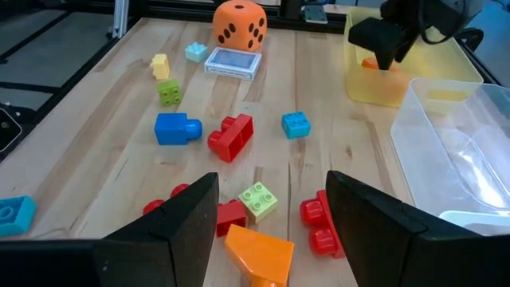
- If a perception system reported the red block near (x=314, y=208)'s side relative to the gripper in the camera view with left and right swapped by a bug, which side would it report, left or right?
- left
- In the camera's view, which way, right or left, should the red block near (x=314, y=208) be pushed to move it away from the gripper?
- right
